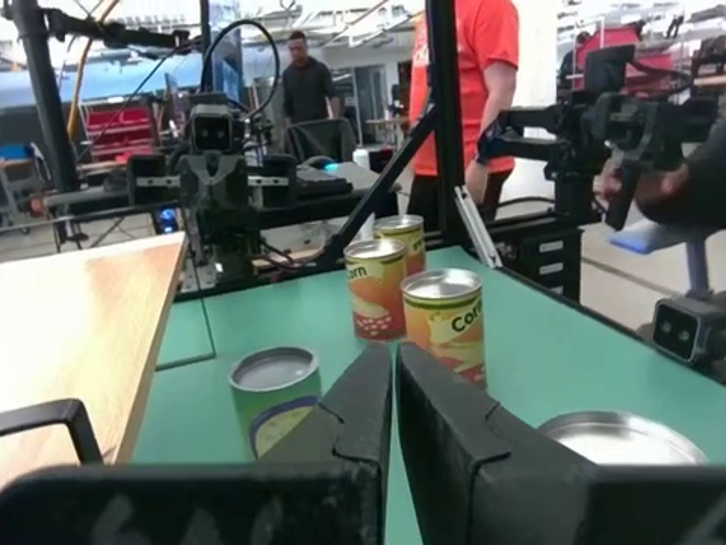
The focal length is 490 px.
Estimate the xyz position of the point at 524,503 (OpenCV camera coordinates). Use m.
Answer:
(0.015, 0.021, 0.045)

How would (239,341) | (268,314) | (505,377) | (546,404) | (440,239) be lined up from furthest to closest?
(440,239)
(268,314)
(239,341)
(505,377)
(546,404)

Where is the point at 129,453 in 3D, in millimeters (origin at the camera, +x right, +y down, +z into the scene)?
(-84, 65, 172)

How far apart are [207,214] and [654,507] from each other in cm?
71.8

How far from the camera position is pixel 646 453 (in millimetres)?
213

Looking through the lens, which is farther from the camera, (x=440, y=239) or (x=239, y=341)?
(x=440, y=239)

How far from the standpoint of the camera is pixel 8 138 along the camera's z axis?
12.851ft

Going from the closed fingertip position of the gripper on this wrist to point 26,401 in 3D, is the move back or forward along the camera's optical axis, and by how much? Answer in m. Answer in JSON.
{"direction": "forward", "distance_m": 0.092}

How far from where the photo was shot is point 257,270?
30.20 inches

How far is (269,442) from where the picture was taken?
327 mm

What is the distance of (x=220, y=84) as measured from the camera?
3.528ft

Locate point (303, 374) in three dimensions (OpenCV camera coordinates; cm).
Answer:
(-4.0, 6.8, 32.6)

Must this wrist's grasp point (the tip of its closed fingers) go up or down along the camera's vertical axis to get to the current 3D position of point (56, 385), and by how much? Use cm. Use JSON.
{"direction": "down", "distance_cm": 3.0}

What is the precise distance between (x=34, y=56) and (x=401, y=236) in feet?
2.961

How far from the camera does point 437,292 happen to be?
0.395 m

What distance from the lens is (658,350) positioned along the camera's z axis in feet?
1.493

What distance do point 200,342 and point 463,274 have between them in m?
0.334

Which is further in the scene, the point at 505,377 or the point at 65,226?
the point at 65,226

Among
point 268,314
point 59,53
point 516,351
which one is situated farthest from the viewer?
point 59,53

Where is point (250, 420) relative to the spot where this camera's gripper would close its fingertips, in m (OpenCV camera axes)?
(-0.082, 0.078, 0.213)

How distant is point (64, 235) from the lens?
1141 mm

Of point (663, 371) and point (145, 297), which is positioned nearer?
point (145, 297)

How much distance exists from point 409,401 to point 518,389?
1.204 feet

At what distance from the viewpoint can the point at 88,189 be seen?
1.085 m

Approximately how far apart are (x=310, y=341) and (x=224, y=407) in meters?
0.138

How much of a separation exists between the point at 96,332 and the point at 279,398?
11.6 centimetres

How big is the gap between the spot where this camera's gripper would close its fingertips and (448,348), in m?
0.300
